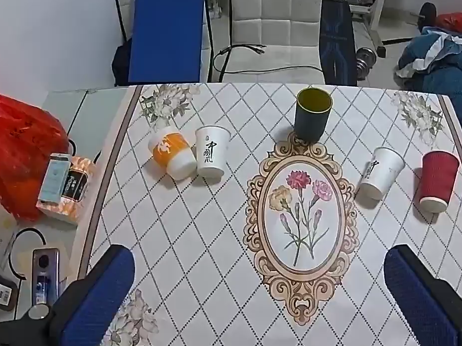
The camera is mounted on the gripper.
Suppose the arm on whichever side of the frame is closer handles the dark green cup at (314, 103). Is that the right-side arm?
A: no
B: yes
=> B
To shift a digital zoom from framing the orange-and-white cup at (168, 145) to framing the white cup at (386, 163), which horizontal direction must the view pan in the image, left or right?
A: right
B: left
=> A
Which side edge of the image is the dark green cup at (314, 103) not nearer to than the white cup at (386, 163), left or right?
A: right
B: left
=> A
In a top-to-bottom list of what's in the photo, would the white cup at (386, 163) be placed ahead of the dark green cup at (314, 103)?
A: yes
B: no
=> B
